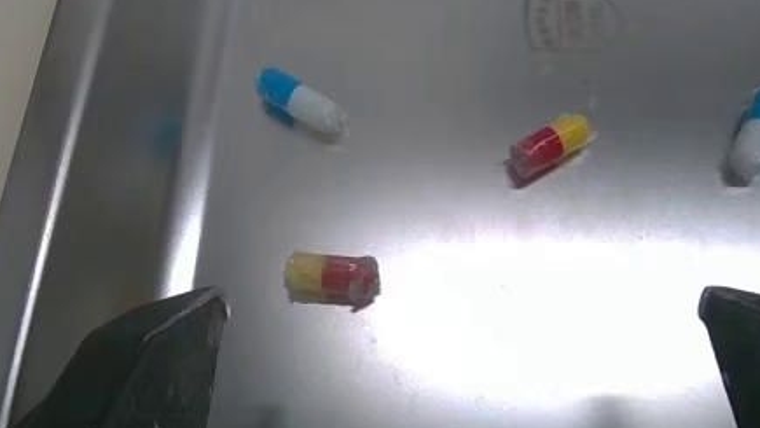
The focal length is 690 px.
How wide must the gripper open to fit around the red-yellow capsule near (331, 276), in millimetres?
10 millimetres
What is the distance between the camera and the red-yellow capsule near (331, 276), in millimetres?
140 millimetres
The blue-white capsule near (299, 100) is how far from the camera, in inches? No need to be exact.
6 inches
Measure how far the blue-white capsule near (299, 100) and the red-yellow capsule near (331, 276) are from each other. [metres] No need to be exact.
0.04 metres
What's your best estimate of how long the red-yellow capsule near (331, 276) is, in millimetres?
20 millimetres
